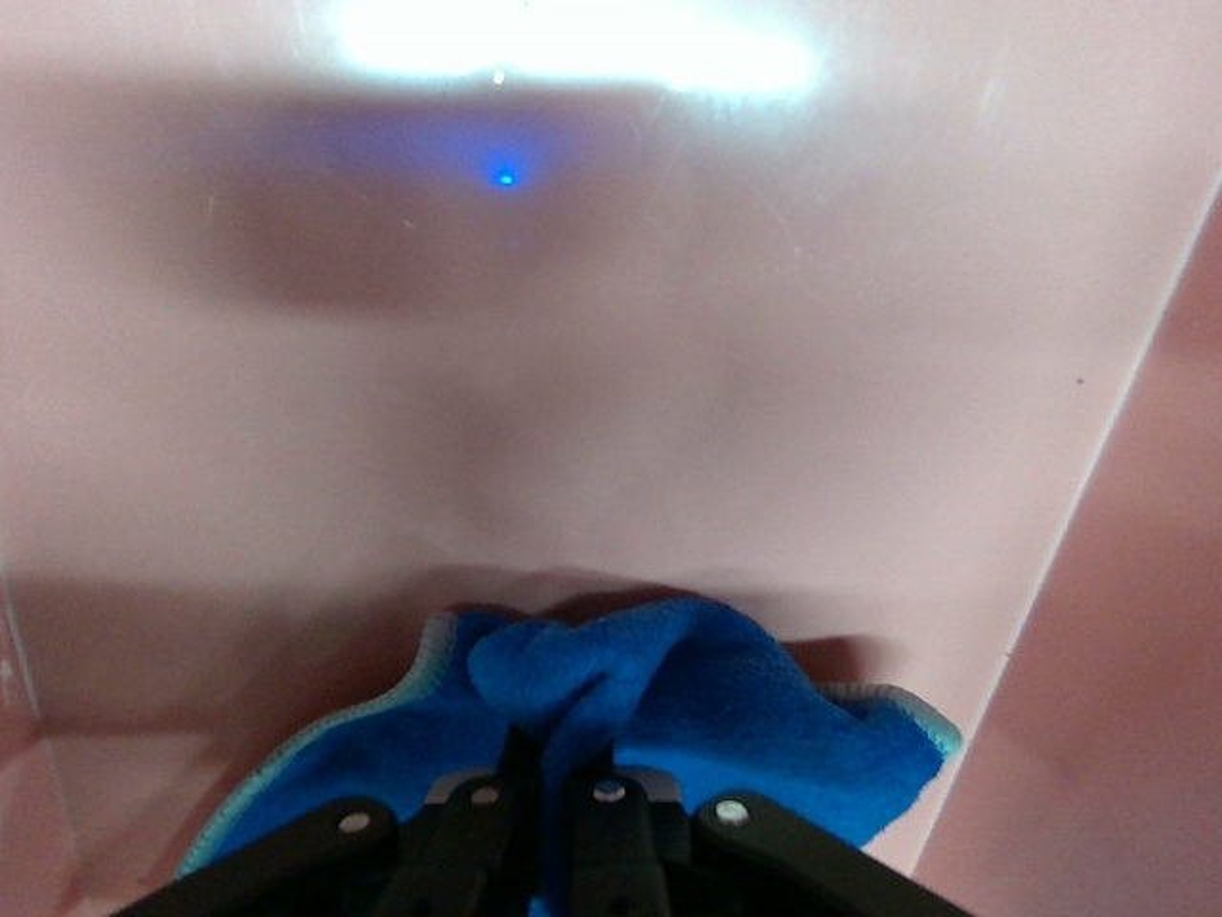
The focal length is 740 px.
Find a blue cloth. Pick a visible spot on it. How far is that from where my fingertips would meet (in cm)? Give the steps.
Where the fingertips would meet: at (566, 730), depth ≈ 16.4 cm
Blue cloth: at (697, 698), depth ≈ 14.0 cm
Forward = object depth - fingertip depth = 14.0 - 16.4 = -2.4 cm
Right of the fingertips ≈ 2.6 cm
Down from the fingertips ≈ -1.5 cm
Straight-line distance = √(forward² + right² + down²) = √((-2.4)² + 2.6² + (-1.5)²) = 3.8 cm
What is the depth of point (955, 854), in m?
0.190
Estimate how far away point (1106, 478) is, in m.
0.151
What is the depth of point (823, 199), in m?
0.126
